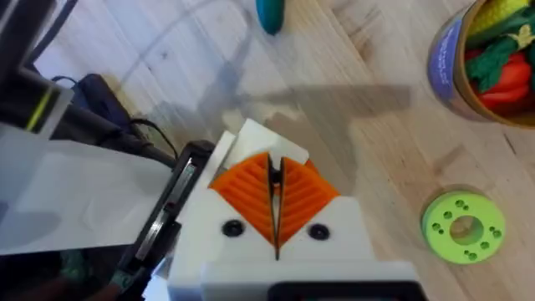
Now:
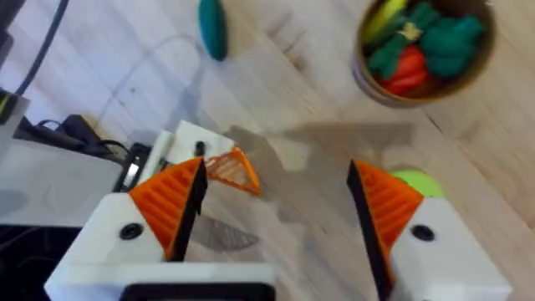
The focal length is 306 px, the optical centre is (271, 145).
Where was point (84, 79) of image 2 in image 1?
[108, 34]
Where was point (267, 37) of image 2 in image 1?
[332, 13]
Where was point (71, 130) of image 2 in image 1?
[89, 91]
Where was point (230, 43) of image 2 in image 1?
[286, 14]
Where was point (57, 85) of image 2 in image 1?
[75, 36]
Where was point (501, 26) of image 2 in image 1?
out of view
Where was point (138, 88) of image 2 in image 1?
[171, 53]
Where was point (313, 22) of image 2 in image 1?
[392, 2]
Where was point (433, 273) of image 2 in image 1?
out of view
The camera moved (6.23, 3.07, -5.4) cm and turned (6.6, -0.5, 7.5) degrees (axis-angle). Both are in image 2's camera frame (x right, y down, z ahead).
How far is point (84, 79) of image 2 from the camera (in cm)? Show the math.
Match in image 1: (108, 34)
Lens distortion: small
Without the rotation = (108, 34) rotated by (-6.6, 0.5, -7.5) degrees = (106, 94)
Parallax in x = 106 - 84 = 22 px
Pixels from centre = 106 - 271 = -165 px
Depth = (focal length * move right - pixels from centre * move ahead) / parallax = (306 * 6.23 - (-165) * (-5.4)) / 22 = (1906.38 - 891) / 22 = 1015.38 / 22 = 46.2 cm
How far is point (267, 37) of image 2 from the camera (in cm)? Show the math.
Match in image 1: (332, 13)
Lens distortion: small
Without the rotation = (332, 13) rotated by (-6.6, 0.5, -7.5) degrees = (317, 46)
Parallax in x = 317 - 267 = 50 px
Pixels from centre = 317 - 271 = 46 px
Depth = (focal length * move right - pixels from centre * move ahead) / parallax = (306 * 6.23 - 46 * (-5.4)) / 50 = (1906.38 - (-248.4)) / 50 = 2154.78 / 50 = 43.1 cm
